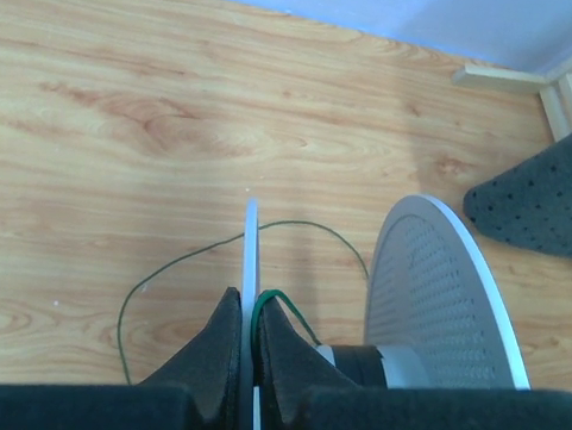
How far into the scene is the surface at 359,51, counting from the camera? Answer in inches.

~22.1 inches

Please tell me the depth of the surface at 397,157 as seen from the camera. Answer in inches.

~21.0 inches

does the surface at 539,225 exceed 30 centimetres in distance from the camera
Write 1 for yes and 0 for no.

1

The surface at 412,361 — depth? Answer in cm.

~17.4 centimetres

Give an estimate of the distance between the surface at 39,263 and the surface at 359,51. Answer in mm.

~387 millimetres

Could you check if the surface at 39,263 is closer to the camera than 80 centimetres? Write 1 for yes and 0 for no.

1

